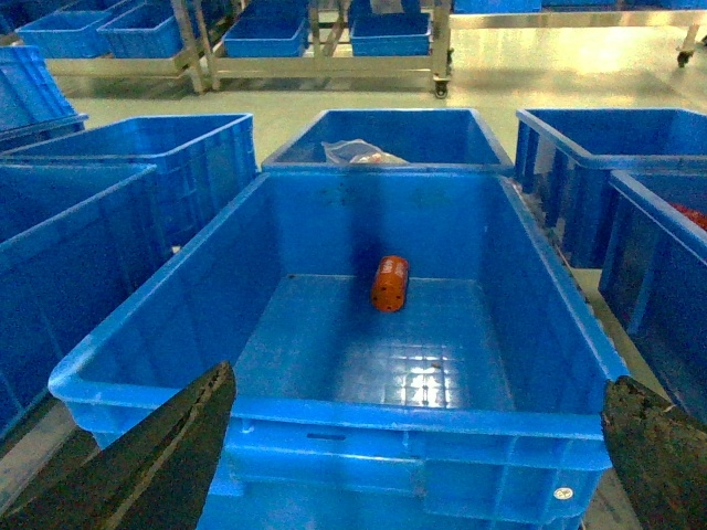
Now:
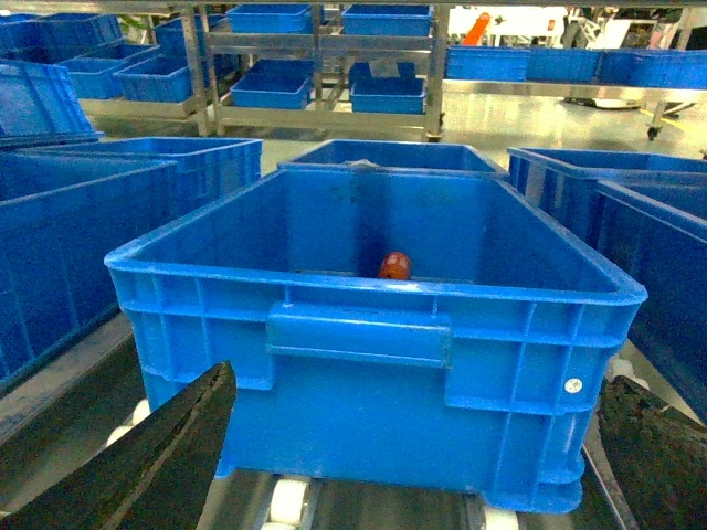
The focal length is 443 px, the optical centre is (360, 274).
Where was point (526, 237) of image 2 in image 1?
[525, 266]
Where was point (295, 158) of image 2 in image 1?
[283, 151]
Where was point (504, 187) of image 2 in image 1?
[505, 188]
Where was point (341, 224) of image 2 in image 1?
[333, 228]
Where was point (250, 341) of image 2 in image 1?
hidden
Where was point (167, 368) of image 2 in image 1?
hidden
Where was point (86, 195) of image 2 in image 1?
[56, 233]
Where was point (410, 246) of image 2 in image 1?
[407, 247]
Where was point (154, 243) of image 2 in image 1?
[111, 336]
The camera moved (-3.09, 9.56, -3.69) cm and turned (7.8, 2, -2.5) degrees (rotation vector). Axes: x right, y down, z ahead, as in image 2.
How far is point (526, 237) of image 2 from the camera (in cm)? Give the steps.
Match in image 1: (525, 266)
Lens distortion: small
Corrected for the turn = (525, 266) rotated by (-7.8, -2, 2.5) degrees = (508, 333)
Parallax in y = 333 − 237 = 96 px
Pixels from centre = 333 − 274 = 59 px
Depth = (focal length × move down − pixels from centre × move ahead) / parallax = (443 × 9.56 − 59 × (-3.69)) / 96 = (4235.08 − (-217.71)) / 96 = 4452.79 / 96 = 46.4 cm
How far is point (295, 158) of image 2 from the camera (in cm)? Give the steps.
Match in image 1: (283, 151)
Lens distortion: small
Corrected for the turn = (283, 151) rotated by (-7.8, -2, 2.5) degrees = (273, 210)
Parallax in y = 210 − 158 = 52 px
Pixels from centre = 210 − 274 = -64 px
Depth = (focal length × move down − pixels from centre × move ahead) / parallax = (443 × 9.56 − (-64) × (-3.69)) / 52 = (4235.08 − 236.16) / 52 = 3998.92 / 52 = 76.9 cm
